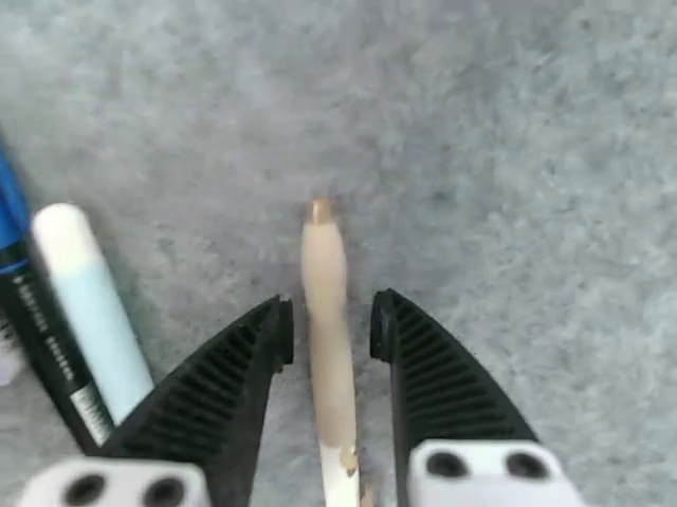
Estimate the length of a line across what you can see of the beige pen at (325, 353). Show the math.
Physical span ≈ 1.0 cm
Endpoints: (310, 354), (350, 352)
Span in pixels = √((350 - 310)² + (354 - 352)²) = 40 px
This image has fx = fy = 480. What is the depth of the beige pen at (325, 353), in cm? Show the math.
Distance = focal length × physical span / span in pixels = 480 × 1.0 / 40 = 12.0 cm
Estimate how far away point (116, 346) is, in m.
0.118
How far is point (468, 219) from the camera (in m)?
0.118
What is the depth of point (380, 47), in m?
0.104
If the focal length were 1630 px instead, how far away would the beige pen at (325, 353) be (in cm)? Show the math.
Distance = focal length × physical span / span in pixels = 1630 × 1.0 / 40 = 40.8 cm
